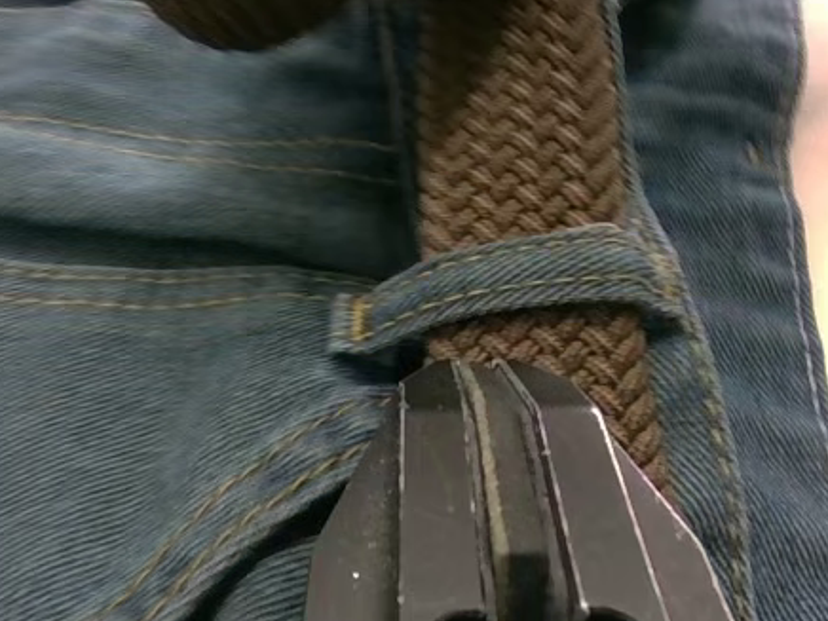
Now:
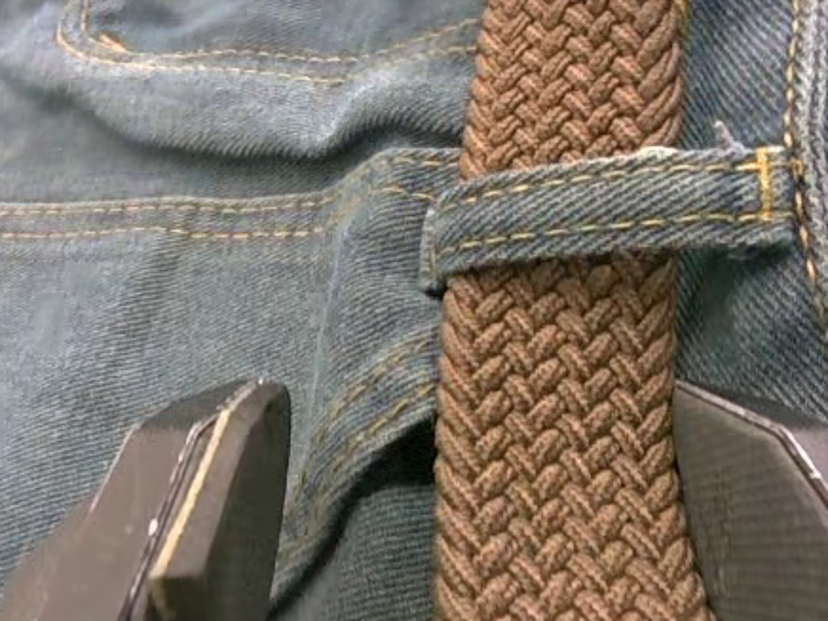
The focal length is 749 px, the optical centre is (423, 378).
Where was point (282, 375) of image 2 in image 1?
[113, 454]
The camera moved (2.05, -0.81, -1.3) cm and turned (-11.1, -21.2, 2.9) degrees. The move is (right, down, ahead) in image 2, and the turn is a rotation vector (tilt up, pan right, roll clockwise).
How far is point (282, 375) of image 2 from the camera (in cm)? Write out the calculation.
Same point in image 1: (113, 454)
Lens distortion: small
Corrected for the turn = (113, 454) rotated by (11.1, 21.2, -2.9) degrees = (407, 314)
Disparity in x = 407 − 282 = 125 px
Pixels from centre = 407 − 423 = -16 px
Depth = (focal length × move right − pixels from centre × move ahead) / disparity = (749 × 2.05 − (-16) × (-1.3)) / 125 = (1535.45 − 20.8) / 125 = 1514.65 / 125 = 12.1 cm
